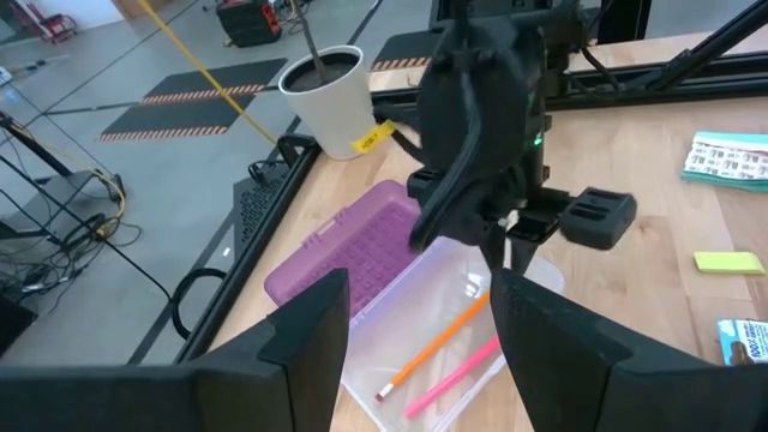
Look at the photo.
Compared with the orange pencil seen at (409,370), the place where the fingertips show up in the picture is higher.
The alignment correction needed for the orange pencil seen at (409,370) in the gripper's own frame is 0.4 inches right and 8.2 inches down.
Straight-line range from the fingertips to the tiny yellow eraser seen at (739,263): 15.7 inches.
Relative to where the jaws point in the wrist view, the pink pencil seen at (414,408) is 8.8 inches down.
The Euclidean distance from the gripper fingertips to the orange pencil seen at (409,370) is 11.4 inches.
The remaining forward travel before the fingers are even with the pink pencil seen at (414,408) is 6.8 inches.
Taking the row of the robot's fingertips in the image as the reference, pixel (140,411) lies below it.
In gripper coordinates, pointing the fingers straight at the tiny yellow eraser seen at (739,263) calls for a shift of 12.4 inches right and 4.1 inches down.
